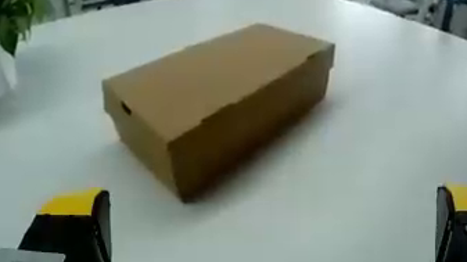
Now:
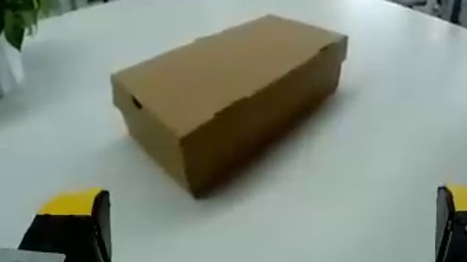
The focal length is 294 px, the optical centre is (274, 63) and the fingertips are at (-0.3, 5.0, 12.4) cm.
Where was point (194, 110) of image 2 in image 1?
[182, 116]
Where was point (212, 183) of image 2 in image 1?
[203, 187]
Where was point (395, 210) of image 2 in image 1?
[384, 215]
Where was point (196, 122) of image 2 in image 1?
[183, 128]
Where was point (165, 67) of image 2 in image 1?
[155, 73]
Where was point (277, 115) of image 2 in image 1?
[264, 122]
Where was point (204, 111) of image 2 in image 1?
[192, 117]
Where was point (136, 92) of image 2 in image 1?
[126, 98]
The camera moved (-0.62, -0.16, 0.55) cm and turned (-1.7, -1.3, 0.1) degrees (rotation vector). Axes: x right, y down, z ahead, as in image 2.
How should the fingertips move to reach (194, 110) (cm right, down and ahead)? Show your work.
Match in image 1: (182, 116)
Lens distortion: small
With the camera's turn undone = (182, 116) rotated by (1.7, 1.3, -0.1) degrees = (190, 107)
Parallax in x = 190 - 194 = -4 px, too small to triangulate
Estimated depth ≈ 26.2 cm
Right of the camera ≈ -7.4 cm
Down from the camera ≈ 4.4 cm
From the fingertips = (right, down, depth) - fingertips = (-7.4, 4.4, 26.2) - (-0.3, 5.0, 12.4) = (-7.1, -0.6, 13.8) cm
Would closing now pinch that exact spot? no
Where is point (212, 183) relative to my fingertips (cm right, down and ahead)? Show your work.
Match in image 1: (203, 187)
Lens distortion: too large to triangulate
Estimated depth ≈ 29.1 cm
Right of the camera ≈ -6.6 cm
Down from the camera ≈ 12.9 cm
From the fingertips = (right, down, depth) - fingertips = (-6.6, 12.9, 29.1) - (-0.3, 5.0, 12.4) = (-6.3, 7.9, 16.7) cm
Would closing now pinch that exact spot? no
